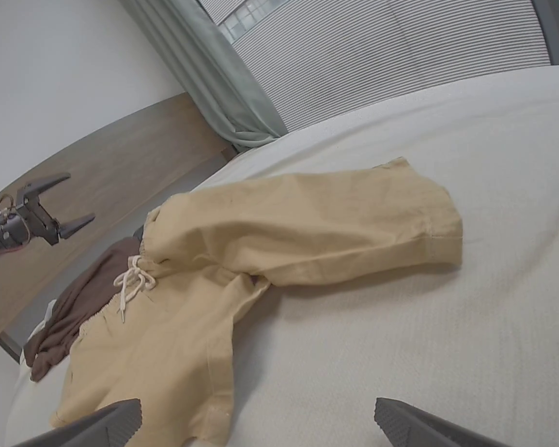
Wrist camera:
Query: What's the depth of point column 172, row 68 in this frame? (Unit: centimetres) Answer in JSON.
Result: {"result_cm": 120.1}
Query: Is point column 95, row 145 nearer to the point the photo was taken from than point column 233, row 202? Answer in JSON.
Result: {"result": false}
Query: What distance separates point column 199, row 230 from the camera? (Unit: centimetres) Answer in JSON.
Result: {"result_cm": 25.2}
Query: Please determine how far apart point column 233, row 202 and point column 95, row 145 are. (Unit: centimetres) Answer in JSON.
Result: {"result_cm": 96.6}
